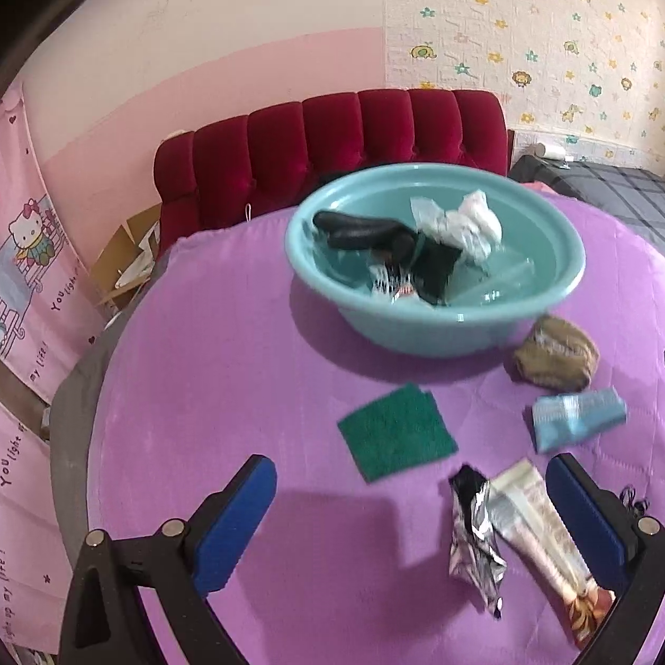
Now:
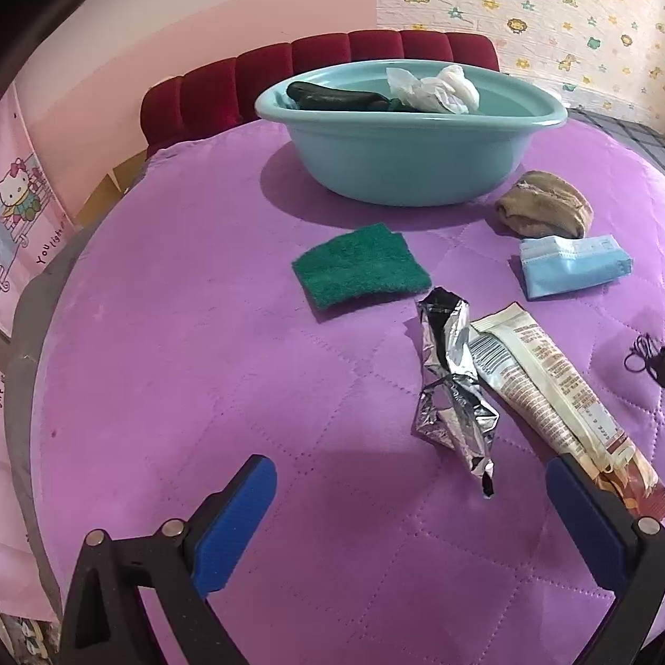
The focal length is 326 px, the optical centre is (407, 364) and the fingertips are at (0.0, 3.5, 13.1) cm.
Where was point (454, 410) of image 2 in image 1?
[475, 566]
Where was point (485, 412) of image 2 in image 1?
[497, 565]
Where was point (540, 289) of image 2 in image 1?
[548, 445]
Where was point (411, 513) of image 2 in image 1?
[443, 626]
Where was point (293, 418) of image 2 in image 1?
[351, 562]
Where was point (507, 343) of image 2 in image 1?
[517, 503]
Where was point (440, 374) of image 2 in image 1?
[465, 537]
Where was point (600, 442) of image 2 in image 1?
[580, 575]
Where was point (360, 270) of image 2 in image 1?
[400, 443]
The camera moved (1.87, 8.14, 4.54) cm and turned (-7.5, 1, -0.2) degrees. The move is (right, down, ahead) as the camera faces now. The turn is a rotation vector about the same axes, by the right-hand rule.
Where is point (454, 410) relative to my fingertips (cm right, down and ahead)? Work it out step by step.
Same point in image 1: (475, 566)
Lens distortion: too large to triangulate
Depth by eye ≈ 13.8 cm
Right of the camera = (x - centre x) · depth / focal length = (454 - 407) · 13.8 / 326 = 2.0 cm
Down from the camera = (y - centre y) · depth / focal length = (410 - 364) · 13.8 / 326 = 1.9 cm
Offset = (right, down, depth) - fingertips = (2.0, 1.9, 13.8) - (0.0, 3.5, 13.1) = (2.0, -1.6, 0.7) cm
Between the fingers? maybe
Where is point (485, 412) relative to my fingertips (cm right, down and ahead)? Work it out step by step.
Same point in image 1: (497, 565)
Lens distortion: too large to triangulate
Depth by eye ≈ 13.9 cm
Right of the camera = (x - centre x) · depth / focal length = (485 - 407) · 13.9 / 326 = 3.3 cm
Down from the camera = (y - centre y) · depth / focal length = (412 - 364) · 13.9 / 326 = 2.0 cm
Offset = (right, down, depth) - fingertips = (3.3, 2.0, 13.9) - (0.0, 3.5, 13.1) = (3.3, -1.5, 0.8) cm
Between the fingers? maybe
